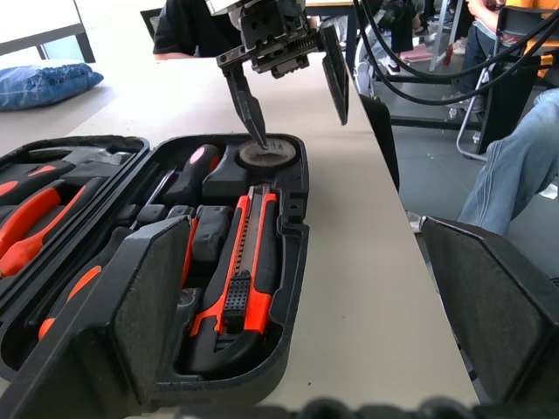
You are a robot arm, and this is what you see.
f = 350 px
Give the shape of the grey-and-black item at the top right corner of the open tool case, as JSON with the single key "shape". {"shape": "round"}
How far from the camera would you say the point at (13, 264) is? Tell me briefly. Looks like 200 mm.
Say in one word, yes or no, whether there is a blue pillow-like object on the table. Yes
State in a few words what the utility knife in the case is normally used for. Cutting things like cardboard
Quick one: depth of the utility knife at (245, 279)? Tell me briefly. 187 mm.
